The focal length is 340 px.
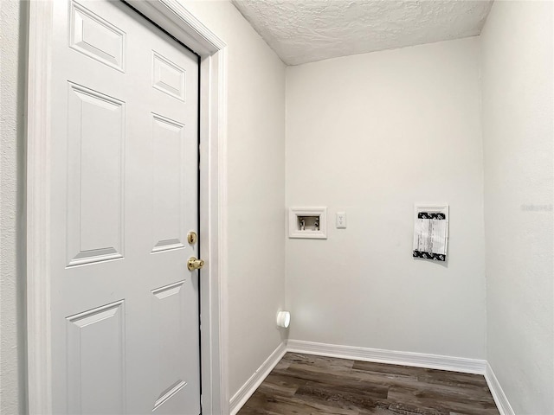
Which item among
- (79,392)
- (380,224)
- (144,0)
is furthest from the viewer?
(380,224)

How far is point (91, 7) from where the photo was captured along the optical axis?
119cm

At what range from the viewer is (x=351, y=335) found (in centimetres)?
267

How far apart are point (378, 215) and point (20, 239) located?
2.26 metres

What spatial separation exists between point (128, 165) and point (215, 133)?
58 cm

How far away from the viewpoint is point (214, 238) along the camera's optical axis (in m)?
1.81

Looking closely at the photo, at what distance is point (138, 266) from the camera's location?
4.58ft

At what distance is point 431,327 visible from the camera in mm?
2479

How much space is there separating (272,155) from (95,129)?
151 centimetres

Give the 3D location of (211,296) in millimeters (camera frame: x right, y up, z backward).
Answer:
(-350, -475, -1803)

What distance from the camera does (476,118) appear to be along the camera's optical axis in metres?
2.40

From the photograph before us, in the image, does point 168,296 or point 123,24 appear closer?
point 123,24

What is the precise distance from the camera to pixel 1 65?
33.8 inches

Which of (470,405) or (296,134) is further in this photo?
(296,134)

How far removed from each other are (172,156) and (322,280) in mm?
1658

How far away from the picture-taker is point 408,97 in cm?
256

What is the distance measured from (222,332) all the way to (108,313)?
71cm

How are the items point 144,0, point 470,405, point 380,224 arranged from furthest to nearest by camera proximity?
point 380,224 → point 470,405 → point 144,0

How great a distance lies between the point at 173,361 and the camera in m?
1.61

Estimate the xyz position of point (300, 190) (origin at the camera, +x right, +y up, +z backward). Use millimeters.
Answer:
(200, 142, -2832)

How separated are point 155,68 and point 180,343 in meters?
1.31

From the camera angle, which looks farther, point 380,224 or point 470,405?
point 380,224

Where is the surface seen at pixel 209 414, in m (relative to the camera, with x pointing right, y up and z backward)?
(-0.36, -1.12, -1.81)
